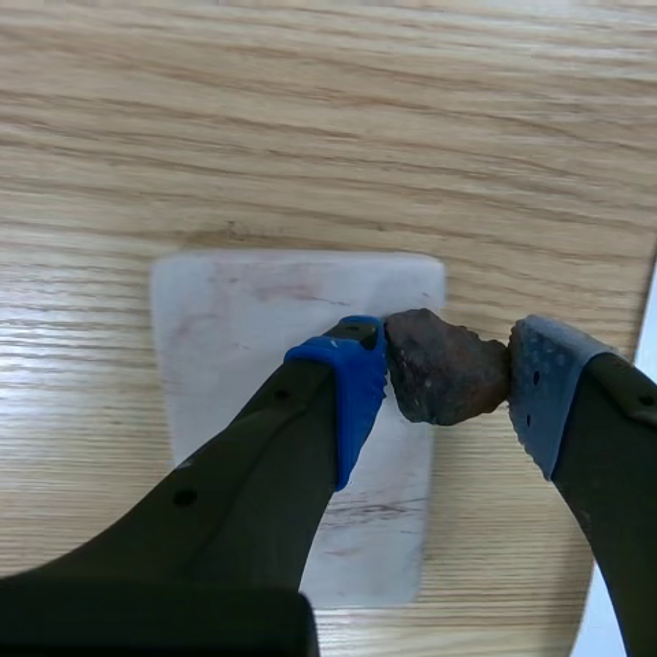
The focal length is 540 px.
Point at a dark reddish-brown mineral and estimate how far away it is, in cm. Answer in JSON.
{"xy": [451, 375], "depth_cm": 12.8}
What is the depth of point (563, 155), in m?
0.117
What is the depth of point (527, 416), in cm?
12.8
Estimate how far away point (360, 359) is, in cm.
11.9
